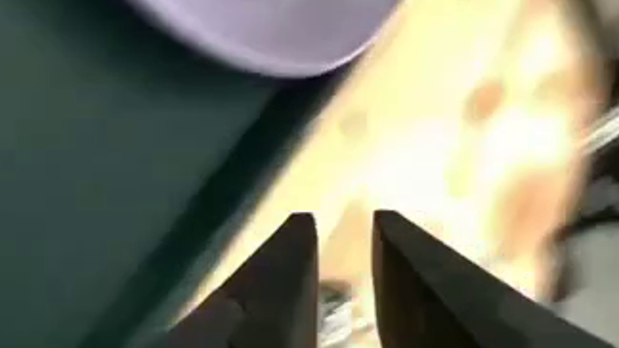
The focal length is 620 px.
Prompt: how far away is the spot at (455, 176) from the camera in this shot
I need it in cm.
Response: about 46.8 cm

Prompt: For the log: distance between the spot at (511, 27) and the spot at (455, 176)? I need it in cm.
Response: about 19.4 cm

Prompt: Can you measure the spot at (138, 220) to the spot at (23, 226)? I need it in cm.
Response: about 4.9 cm

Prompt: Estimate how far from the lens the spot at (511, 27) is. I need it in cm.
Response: about 57.6 cm

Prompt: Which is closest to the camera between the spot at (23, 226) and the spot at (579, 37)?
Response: the spot at (23, 226)

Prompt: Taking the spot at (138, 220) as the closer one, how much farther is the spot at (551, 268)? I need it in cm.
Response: about 29.1 cm

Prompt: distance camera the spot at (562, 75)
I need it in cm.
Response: about 65.1 cm

